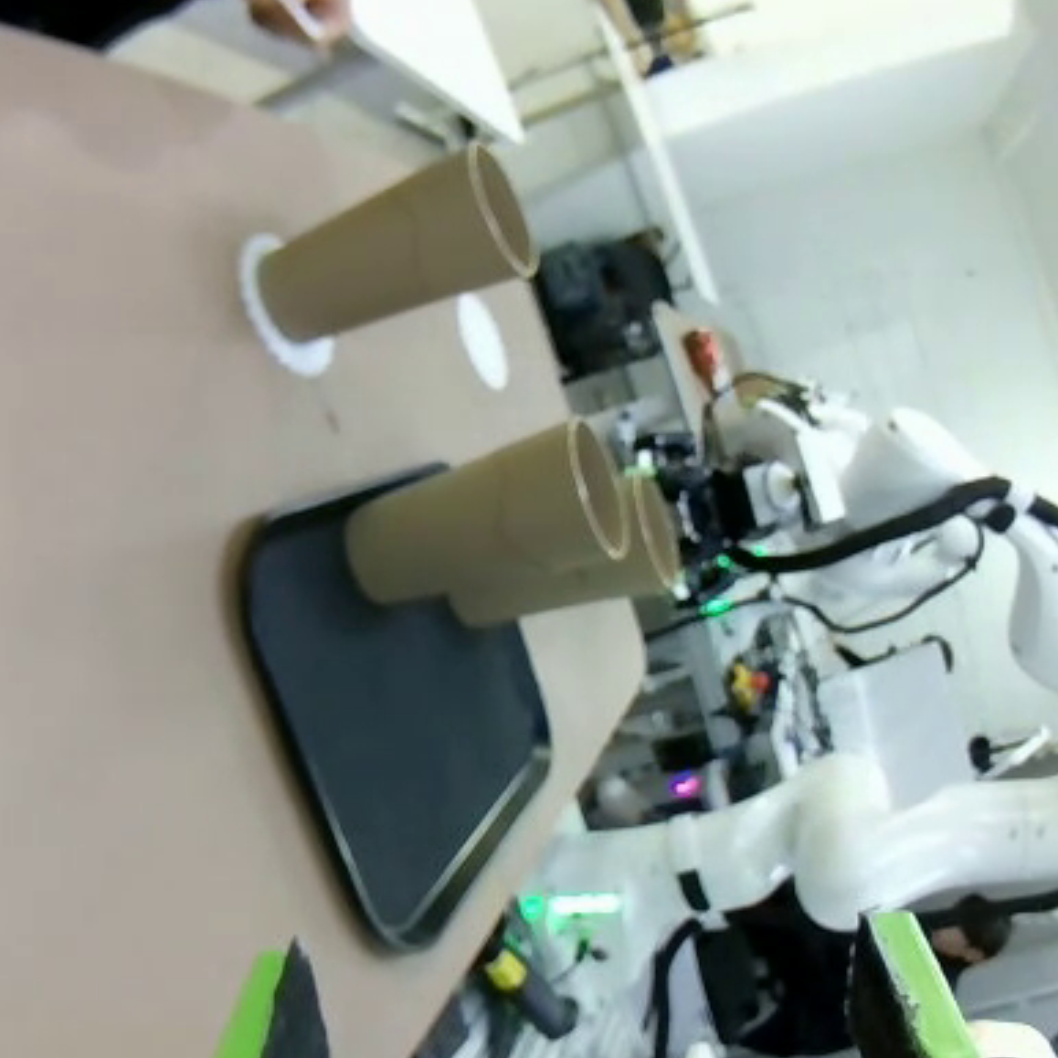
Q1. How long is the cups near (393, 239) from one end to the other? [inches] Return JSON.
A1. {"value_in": 6.7}

